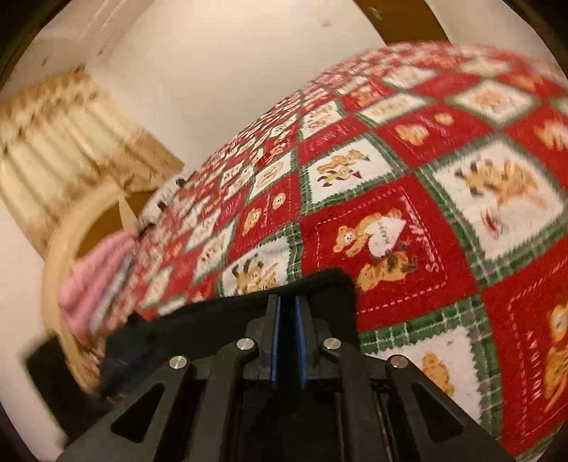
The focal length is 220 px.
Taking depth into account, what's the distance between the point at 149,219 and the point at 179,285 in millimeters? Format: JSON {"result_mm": 1014}
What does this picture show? A red patchwork-style cover with teddy bears on it is spread out in a room, with dark fabric lying at its near edge behind the black gripper.
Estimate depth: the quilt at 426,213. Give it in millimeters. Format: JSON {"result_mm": 110}
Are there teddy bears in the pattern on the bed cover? Yes, there are teddy bears all over it.
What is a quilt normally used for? Keeping warm in bed
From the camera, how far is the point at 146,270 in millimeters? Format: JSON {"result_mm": 511}
